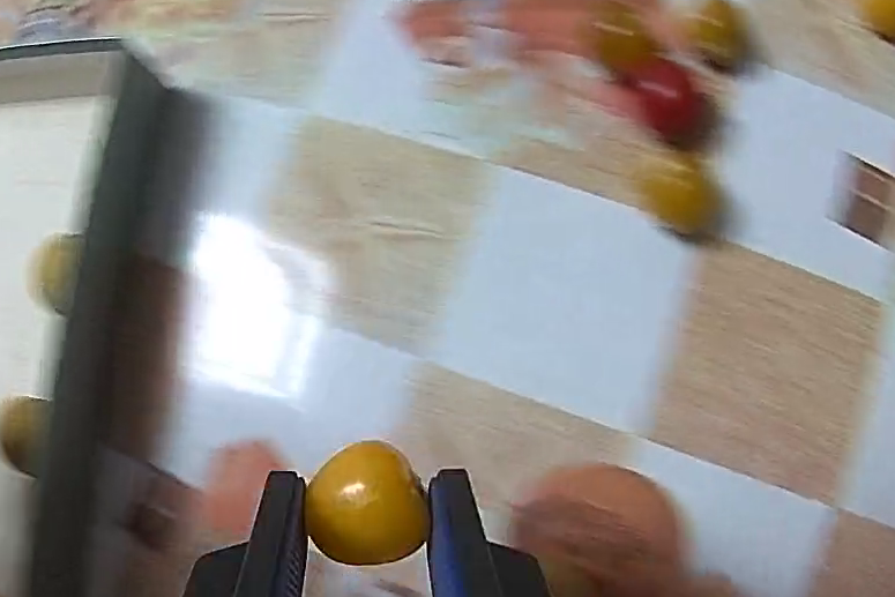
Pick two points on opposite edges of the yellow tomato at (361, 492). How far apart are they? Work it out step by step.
Real size ~ 2.1 cm
Edges: (350, 445), (378, 565)
Size in the image = sqrt((378 - 350)**2 + (565 - 445)**2) = 123 px
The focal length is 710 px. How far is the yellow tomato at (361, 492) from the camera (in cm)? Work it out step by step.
Distance from the camera = focal length * real size / size in the image = 710 * 2.1 / 123 = 12.1 cm
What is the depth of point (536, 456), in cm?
19.2
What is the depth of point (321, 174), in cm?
22.5
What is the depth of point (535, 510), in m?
0.189
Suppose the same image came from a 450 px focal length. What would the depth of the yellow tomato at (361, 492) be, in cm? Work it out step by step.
Distance from the camera = focal length * real size / size in the image = 450 * 2.1 / 123 = 7.7 cm
